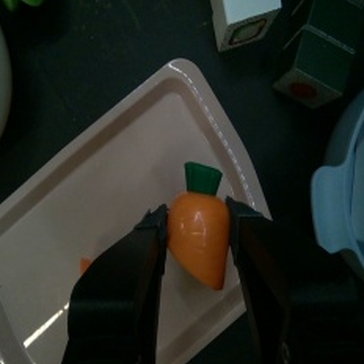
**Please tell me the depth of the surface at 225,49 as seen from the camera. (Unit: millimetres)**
Looks like 186 millimetres.

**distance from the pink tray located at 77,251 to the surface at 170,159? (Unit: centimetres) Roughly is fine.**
I get 9 centimetres.

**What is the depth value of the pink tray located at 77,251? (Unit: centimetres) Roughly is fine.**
Roughly 19 centimetres from the viewpoint.

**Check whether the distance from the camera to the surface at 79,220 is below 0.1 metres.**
No.

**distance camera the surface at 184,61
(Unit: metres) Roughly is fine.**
Estimated at 0.18 metres.

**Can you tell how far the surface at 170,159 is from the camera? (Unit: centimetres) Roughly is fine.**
Roughly 19 centimetres from the viewpoint.

